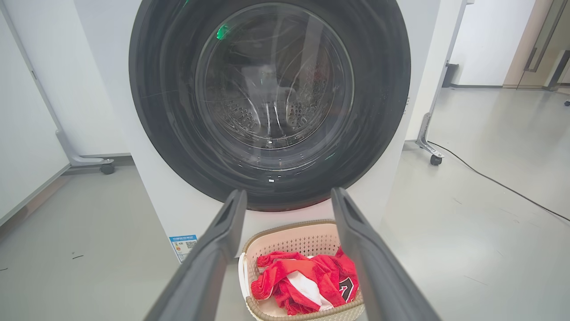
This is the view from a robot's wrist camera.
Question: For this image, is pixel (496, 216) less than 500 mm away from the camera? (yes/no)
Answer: No.

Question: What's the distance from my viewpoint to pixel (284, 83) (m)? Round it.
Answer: The depth is 0.41 m.

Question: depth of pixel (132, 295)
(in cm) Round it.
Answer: 49 cm.

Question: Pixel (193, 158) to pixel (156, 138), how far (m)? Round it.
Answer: They're about 0.07 m apart.

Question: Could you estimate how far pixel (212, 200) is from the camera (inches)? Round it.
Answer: It's about 18 in away.

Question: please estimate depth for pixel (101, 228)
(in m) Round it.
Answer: Maybe 0.67 m.

